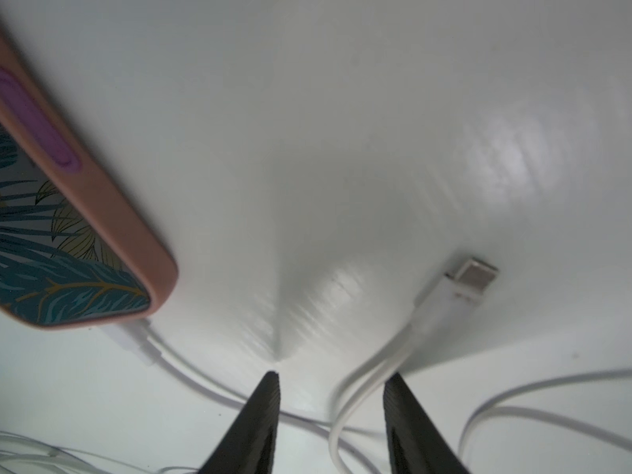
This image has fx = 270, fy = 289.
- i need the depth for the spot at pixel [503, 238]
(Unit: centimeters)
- 6.0 cm
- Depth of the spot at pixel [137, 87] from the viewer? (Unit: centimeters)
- 5.9 cm
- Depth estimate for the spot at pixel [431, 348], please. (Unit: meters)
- 0.084 m
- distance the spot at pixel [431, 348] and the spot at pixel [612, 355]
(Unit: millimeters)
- 48 mm
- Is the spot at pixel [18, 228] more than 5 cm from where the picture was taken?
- Yep
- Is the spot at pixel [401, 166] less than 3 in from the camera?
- Yep
